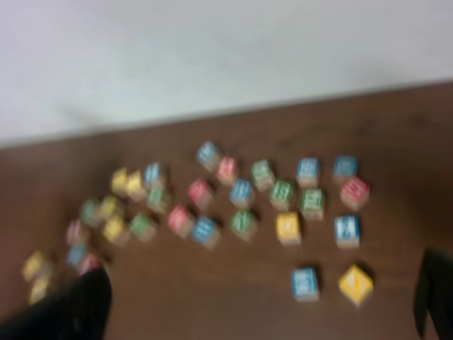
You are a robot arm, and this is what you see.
[request] Next: overall length of the blue cube at (x=346, y=222). Use inches. Reply in plain English.
[reply] 1.8 in or so.
[request] Hey, how wide's the red-bordered cube at (x=355, y=189) (inches)? Reply in plain English.
[reply] Probably around 1.7 in.
[request] What's the grasp width for the blue cube at (x=346, y=222) (inches)? Reply in plain English.
[reply] Around 1.2 in, I'd say.
[request] Work out how far the blue cube at (x=346, y=222) is from the camera's viewpoint. Use inches. Reply in plain English.
[reply] It's about 16.5 in away.
[request] What's the camera depth reading for the red-bordered cube at (x=355, y=189) (inches)? Reply in plain English.
[reply] The depth is 17.4 in.
